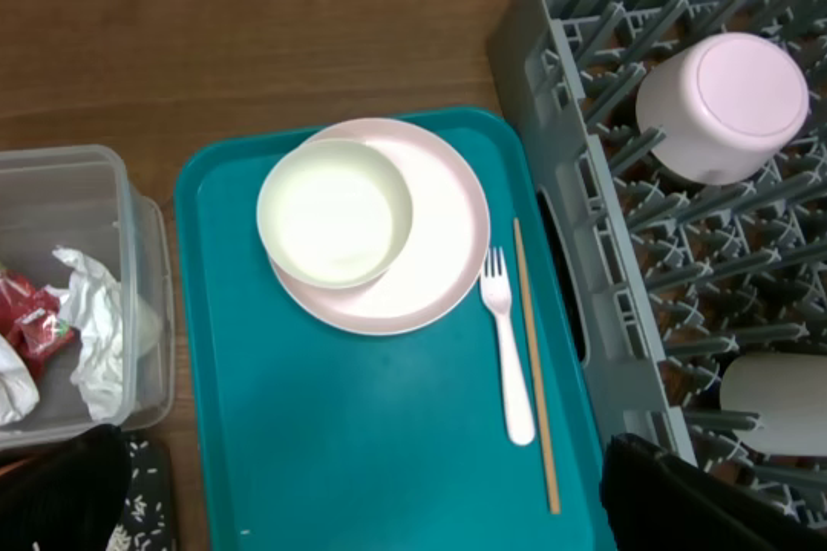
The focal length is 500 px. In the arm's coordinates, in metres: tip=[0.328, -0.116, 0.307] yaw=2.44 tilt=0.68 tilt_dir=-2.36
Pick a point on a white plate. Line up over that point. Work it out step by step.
White plate: at (394, 305)
Where the gripper would land: (339, 406)
Error right in the picture ≈ 0.043 m
Error up in the picture ≈ 0.081 m
Picture right, in the arm's axes = (cos(yaw), sin(yaw)) = (cos(2.44), sin(2.44)) = (-0.764, 0.645)
Picture up, in the arm's axes = (-sin(yaw), cos(yaw)) = (-0.645, -0.764)
Move = error right × picture right + error up × picture up = 0.043 × (-0.764, 0.645) + 0.081 × (-0.645, -0.764) = (-0.085, -0.034) m
New position = tip + move = (0.328, -0.116) + (-0.085, -0.034) = (0.243, -0.150) m
Length of the move = √((-0.085)² + (-0.034)²) = 0.092 m
Lined up already (within 0.02 m)? 0.092 ≥ 0.02, so no
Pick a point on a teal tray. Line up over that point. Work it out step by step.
Teal tray: at (360, 456)
Where the gripper would land: (339, 406)
Error right in the picture ≈ 0.017 m
Error up in the picture ≈ -0.039 m
Picture right, in the arm's axes = (cos(yaw), sin(yaw)) = (cos(2.44), sin(2.44)) = (-0.764, 0.645)
Picture up, in the arm's axes = (-sin(yaw), cos(yaw)) = (-0.645, -0.764)
Move = error right × picture right + error up × picture up = 0.017 × (-0.764, 0.645) + (-0.039) × (-0.645, -0.764) = (0.012, 0.041) m
New position = tip + move = (0.328, -0.116) + (0.012, 0.041) = (0.340, -0.075) m
Length of the move = √(0.012² + 0.041²) = 0.043 m
Lined up already (within 0.02 m)? 0.043 ≥ 0.02, so no
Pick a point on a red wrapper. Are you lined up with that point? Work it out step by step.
Red wrapper: at (20, 308)
Where the gripper would land: (339, 406)
Error right in the picture ≈ -0.236 m
Error up in the picture ≈ 0.069 m
Picture right, in the arm's axes = (cos(yaw), sin(yaw)) = (cos(2.44), sin(2.44)) = (-0.764, 0.645)
Picture up, in the arm's axes = (-sin(yaw), cos(yaw)) = (-0.645, -0.764)
Move = error right × picture right + error up × picture up = -0.236 × (-0.764, 0.645) + 0.069 × (-0.645, -0.764) = (0.136, -0.205) m
New position = tip + move = (0.328, -0.116) + (0.136, -0.205) = (0.464, -0.321) m
Length of the move = √(0.136² + (-0.205)²) = 0.246 m
Lined up (within 0.02 m)? 0.246 ≥ 0.02, so no
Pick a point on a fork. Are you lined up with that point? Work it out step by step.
Fork: at (493, 282)
Where the gripper would land: (339, 406)
Error right in the picture ≈ 0.127 m
Error up in the picture ≈ 0.101 m
Picture right, in the arm's axes = (cos(yaw), sin(yaw)) = (cos(2.44), sin(2.44)) = (-0.764, 0.645)
Picture up, in the arm's axes = (-sin(yaw), cos(yaw)) = (-0.645, -0.764)
Move = error right × picture right + error up × picture up = 0.127 × (-0.764, 0.645) + 0.101 × (-0.645, -0.764) = (-0.162, 0.005) m
New position = tip + move = (0.328, -0.116) + (-0.162, 0.005) = (0.166, -0.111) m
Length of the move = √((-0.162)² + 0.005²) = 0.162 m
Lined up (within 0.02 m)? 0.162 ≥ 0.02, so no
